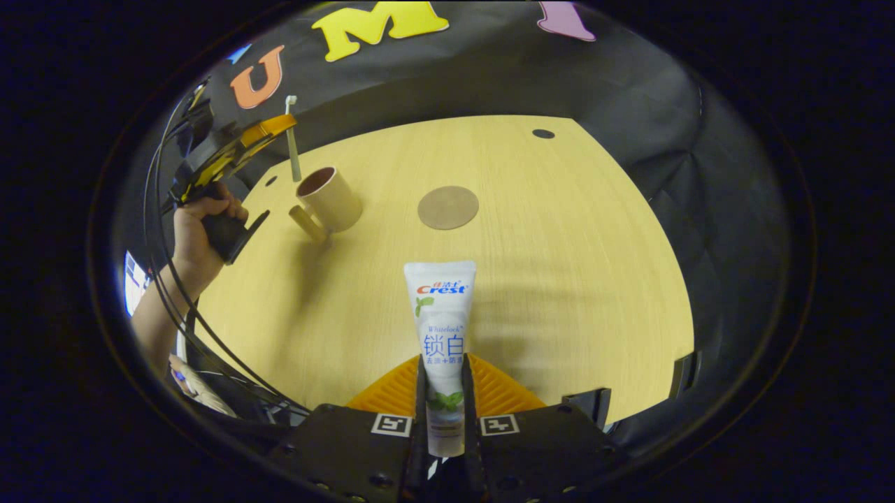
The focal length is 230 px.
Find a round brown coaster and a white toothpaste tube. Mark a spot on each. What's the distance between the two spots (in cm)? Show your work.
Round brown coaster: pixel (448, 207), depth ≈ 33.6 cm
White toothpaste tube: pixel (440, 318), depth ≈ 13.5 cm
Gap in the image plane ≈ 14.5 cm
Depth gap = 33.6 - 13.5 = 20.1 cm
Straight-line distance = √(gap in the image plane² + depth gap²) = √(14.5² + 20.1²) = 24.8 cm
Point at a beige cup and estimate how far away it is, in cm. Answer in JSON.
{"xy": [327, 200], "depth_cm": 30.0}
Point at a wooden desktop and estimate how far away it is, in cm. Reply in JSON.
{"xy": [559, 265], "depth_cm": 26.2}
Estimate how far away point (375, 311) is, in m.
0.28
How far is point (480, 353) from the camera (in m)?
0.23
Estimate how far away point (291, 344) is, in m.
0.28
